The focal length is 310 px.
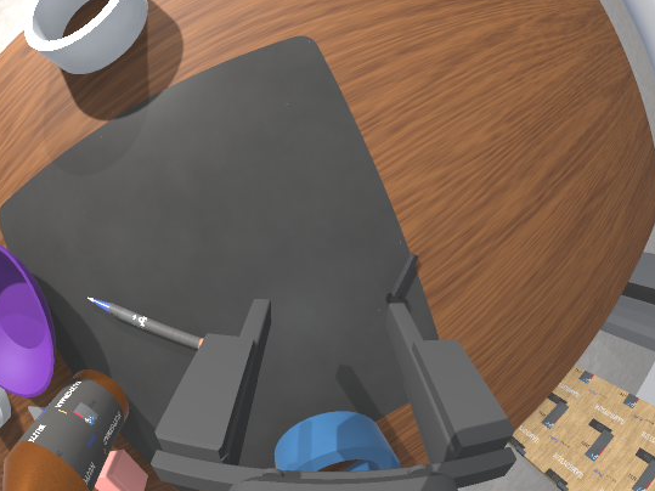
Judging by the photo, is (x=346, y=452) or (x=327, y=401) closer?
(x=346, y=452)

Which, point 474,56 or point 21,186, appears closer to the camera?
point 21,186

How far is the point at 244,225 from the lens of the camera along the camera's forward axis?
0.204m

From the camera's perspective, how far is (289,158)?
20.5 cm

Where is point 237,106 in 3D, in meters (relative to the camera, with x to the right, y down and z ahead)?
(-0.062, -0.097, 0.191)

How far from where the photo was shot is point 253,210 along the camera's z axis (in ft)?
0.669

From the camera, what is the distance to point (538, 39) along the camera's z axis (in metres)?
0.250

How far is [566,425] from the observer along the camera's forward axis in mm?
908

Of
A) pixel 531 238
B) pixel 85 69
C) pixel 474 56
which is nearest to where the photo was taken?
pixel 85 69

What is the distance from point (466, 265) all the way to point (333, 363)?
0.143 meters

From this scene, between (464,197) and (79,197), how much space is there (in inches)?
12.21

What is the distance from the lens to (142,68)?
16.9cm

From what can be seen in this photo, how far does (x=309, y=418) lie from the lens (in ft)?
0.777

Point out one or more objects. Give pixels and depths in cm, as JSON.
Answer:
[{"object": "pen", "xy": [150, 323], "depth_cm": 18.9}, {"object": "bowl", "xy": [4, 317], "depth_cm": 15.5}, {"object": "hex key", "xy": [401, 282], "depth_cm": 23.1}, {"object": "bottle", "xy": [69, 447], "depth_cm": 10.9}, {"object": "block", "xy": [122, 479], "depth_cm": 17.2}]

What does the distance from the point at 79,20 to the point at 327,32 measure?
0.216 metres

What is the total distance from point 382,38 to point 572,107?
279mm

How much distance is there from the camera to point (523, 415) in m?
0.323

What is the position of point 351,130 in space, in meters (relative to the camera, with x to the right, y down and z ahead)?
(0.018, -0.084, 0.212)
